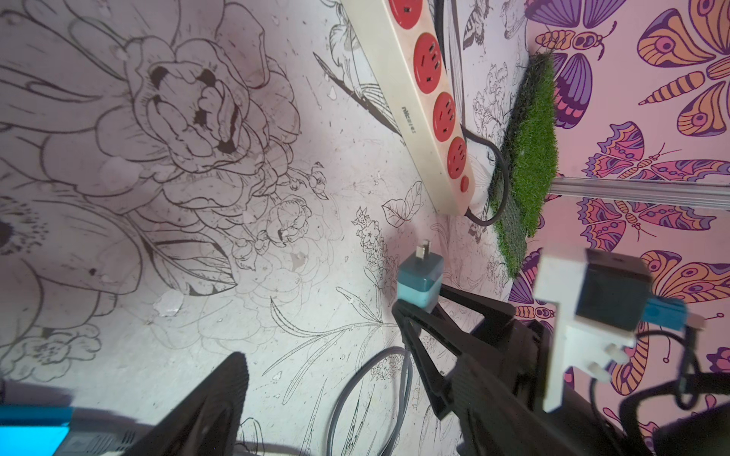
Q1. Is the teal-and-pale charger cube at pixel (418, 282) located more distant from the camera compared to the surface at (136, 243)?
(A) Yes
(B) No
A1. (A)

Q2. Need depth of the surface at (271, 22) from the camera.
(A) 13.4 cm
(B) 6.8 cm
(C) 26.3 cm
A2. (A)

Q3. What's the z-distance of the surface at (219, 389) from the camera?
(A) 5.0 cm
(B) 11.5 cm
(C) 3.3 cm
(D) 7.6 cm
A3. (D)

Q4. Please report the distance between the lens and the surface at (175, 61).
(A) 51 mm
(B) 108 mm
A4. (B)

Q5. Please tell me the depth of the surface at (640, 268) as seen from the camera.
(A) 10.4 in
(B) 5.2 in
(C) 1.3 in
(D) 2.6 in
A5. (B)

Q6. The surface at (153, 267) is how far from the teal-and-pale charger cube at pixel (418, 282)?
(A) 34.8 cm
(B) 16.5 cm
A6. (B)

